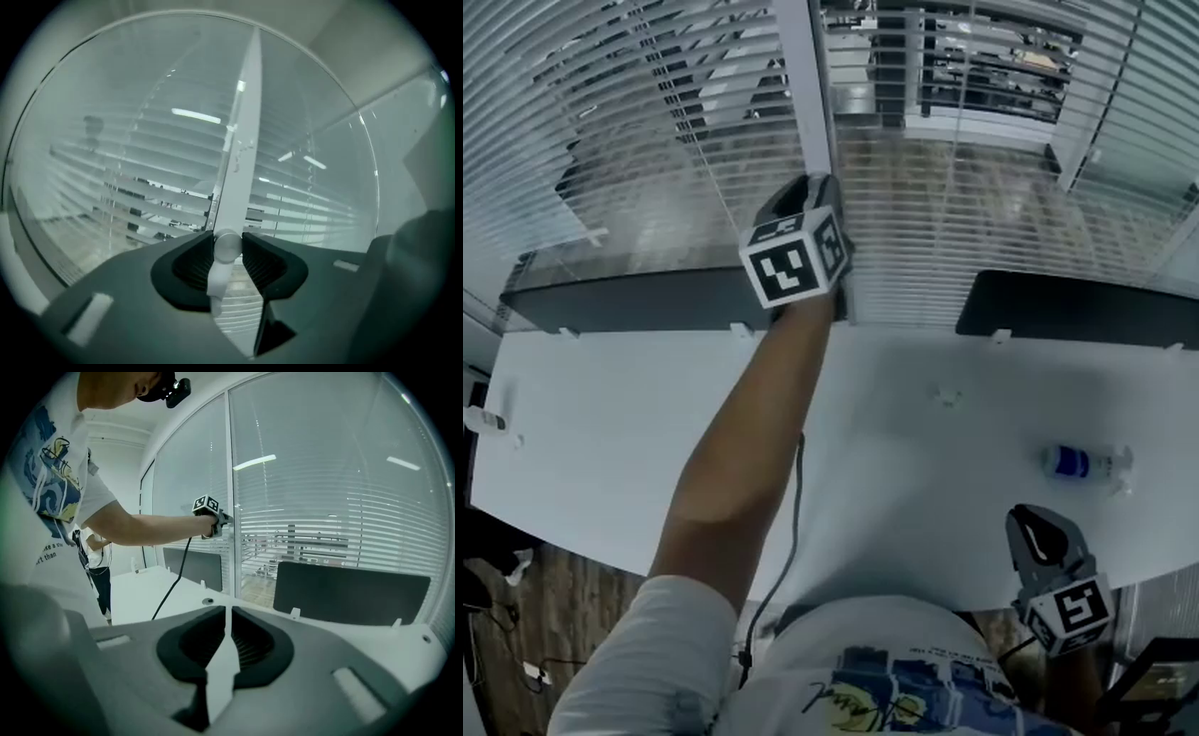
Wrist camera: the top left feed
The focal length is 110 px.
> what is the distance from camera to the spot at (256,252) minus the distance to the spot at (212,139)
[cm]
Approximately -8.1 centimetres.
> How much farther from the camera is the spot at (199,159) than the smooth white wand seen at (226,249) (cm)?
About 5.0 centimetres.
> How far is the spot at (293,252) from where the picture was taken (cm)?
Roughly 5.2 centimetres from the viewpoint.
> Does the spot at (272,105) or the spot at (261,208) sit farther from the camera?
The spot at (272,105) sits farther back.
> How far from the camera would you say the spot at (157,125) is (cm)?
I'd say 13.8 centimetres.
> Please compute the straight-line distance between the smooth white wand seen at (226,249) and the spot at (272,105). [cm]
Around 28.5 centimetres, point to point.
